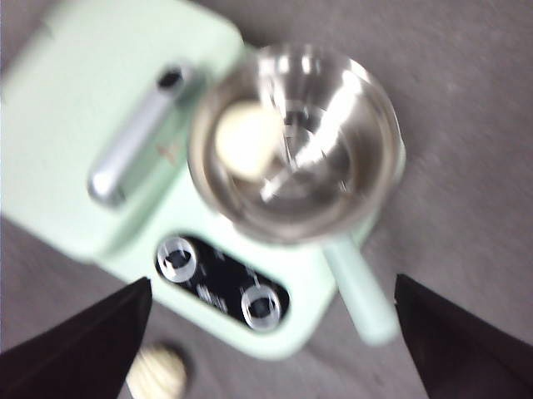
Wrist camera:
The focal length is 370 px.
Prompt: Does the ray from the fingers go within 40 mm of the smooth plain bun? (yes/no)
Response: yes

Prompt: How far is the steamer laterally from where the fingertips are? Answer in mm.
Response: right 19 mm

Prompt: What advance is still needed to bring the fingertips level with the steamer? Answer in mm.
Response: around 204 mm

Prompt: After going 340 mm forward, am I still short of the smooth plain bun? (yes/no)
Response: no

